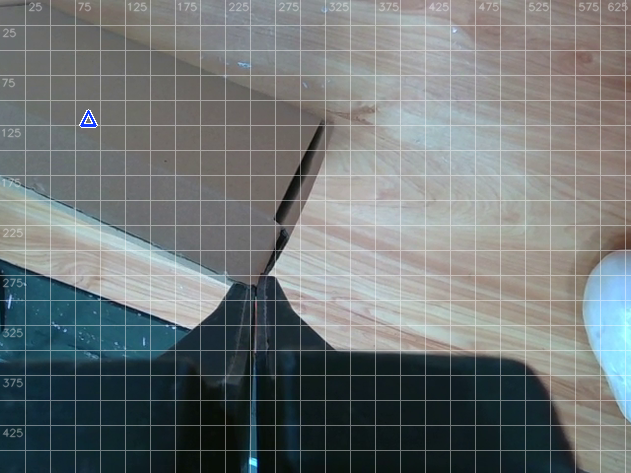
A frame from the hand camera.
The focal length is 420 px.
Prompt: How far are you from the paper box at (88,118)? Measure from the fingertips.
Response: 8.3 cm

